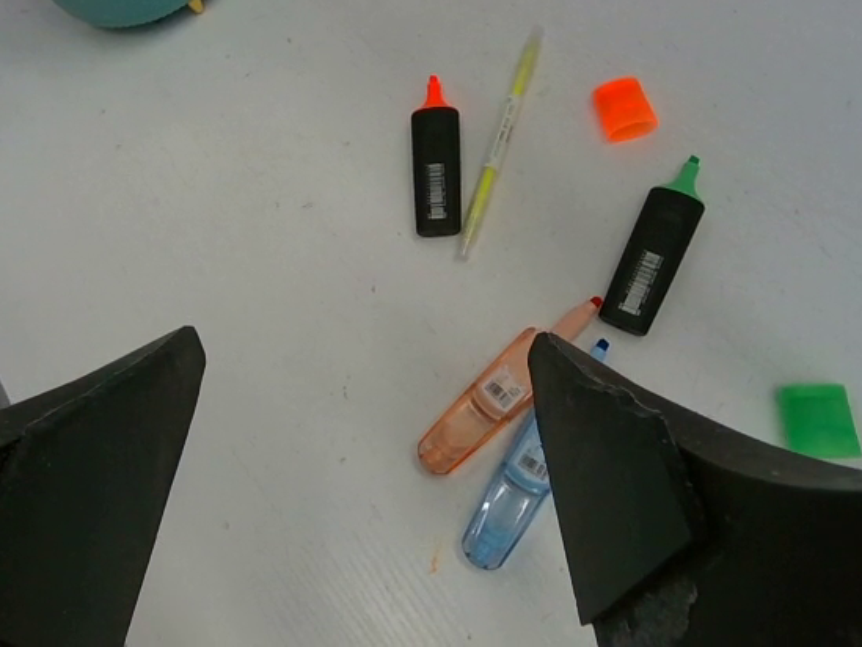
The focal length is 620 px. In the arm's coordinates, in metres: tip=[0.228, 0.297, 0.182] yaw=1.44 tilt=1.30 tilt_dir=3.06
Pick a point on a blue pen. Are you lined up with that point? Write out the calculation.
Blue pen: pixel (517, 493)
Where the gripper would land if it went straight down: (437, 444)
Error right in the picture: about 0.035 m
Error up in the picture: about -0.023 m
Picture right, in the arm's axes = (cos(yaw), sin(yaw)) = (cos(1.44), sin(1.44)) = (0.130, 0.991)
Picture up, in the arm's axes = (-sin(yaw), cos(yaw)) = (-0.991, 0.130)
Move = error right * picture right + error up * picture up = 0.035 * (0.130, 0.991) + (-0.023) * (-0.991, 0.130) = (0.027, 0.032) m
Goal = tip + move = (0.228, 0.297) + (0.027, 0.032) = (0.255, 0.329) m
Length of the move = sqrt(0.027^2 + 0.032^2) = 0.042 m
Lined up (within 0.02 m)? 0.042 >= 0.02, so no
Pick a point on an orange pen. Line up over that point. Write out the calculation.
Orange pen: pixel (500, 394)
Where the gripper would land if it went straight down: (437, 444)
Error right in the picture: about 0.031 m
Error up in the picture: about 0.021 m
Picture right, in the arm's axes = (cos(yaw), sin(yaw)) = (cos(1.44), sin(1.44)) = (0.130, 0.991)
Picture up, in the arm's axes = (-sin(yaw), cos(yaw)) = (-0.991, 0.130)
Move = error right * picture right + error up * picture up = 0.031 * (0.130, 0.991) + 0.021 * (-0.991, 0.130) = (-0.017, 0.033) m
Goal = tip + move = (0.228, 0.297) + (-0.017, 0.033) = (0.211, 0.330) m
Length of the move = sqrt((-0.017)^2 + 0.033^2) = 0.037 m
Lined up to begin with (within 0.02 m)? 0.037 >= 0.02, so no
